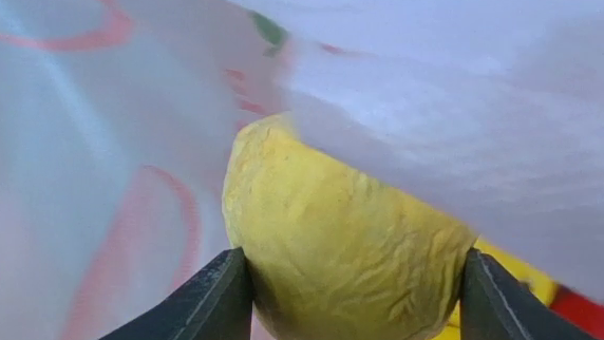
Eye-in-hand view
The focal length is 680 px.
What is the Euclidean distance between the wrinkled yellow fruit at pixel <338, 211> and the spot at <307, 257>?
Best guess: 0.011 m.
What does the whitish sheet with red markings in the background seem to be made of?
Thin plastic
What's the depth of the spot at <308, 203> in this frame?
I'd say 0.133 m.
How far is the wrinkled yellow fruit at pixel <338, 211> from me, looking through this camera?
The wrinkled yellow fruit at pixel <338, 211> sits about 0.131 m away.
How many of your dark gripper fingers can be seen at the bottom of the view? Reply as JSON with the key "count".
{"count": 2}
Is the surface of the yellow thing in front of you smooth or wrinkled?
Its surface is wrinkled and uneven.
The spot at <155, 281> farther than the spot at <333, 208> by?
Approximately 0.162 m.
